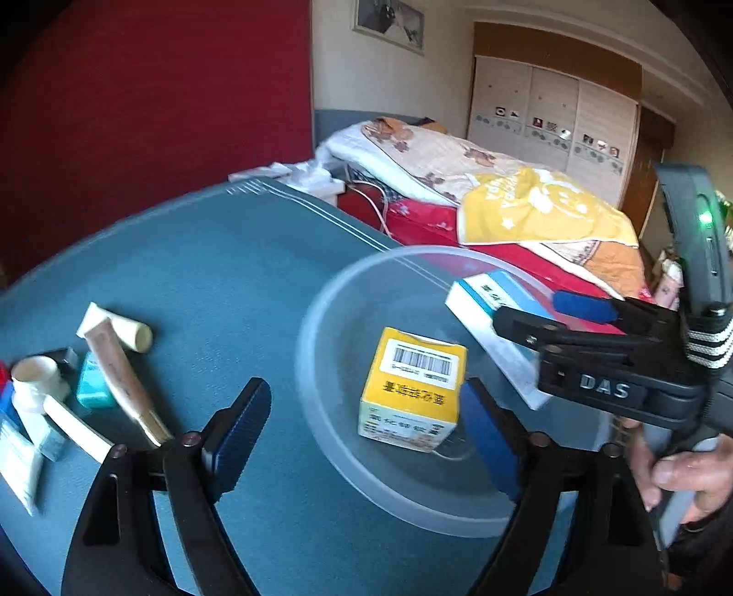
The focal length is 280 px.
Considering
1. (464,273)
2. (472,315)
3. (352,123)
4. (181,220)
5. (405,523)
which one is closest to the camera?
(405,523)

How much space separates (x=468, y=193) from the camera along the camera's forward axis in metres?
1.15

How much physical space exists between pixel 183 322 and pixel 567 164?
408.1 cm

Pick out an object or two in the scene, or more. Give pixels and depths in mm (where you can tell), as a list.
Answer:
- barcode [422, 360]: 130 mm
- clear plastic bowl [316, 303]

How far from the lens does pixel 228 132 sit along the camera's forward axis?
101.1cm

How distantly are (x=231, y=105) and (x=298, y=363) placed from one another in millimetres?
1363

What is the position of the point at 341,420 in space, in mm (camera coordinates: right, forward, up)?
(-9, 132, -56)

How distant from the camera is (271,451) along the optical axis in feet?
0.45

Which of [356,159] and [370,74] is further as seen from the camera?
[370,74]

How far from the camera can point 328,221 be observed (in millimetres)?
360

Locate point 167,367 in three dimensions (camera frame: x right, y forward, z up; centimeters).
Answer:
(-14.1, 16.7, -4.4)

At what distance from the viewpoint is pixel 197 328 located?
0.20 metres

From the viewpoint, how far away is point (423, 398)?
0.391 feet

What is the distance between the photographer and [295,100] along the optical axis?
1200 millimetres

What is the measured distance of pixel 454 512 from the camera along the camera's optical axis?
0.10 meters

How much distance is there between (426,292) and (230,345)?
0.17 m

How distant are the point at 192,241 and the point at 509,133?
4.07 m
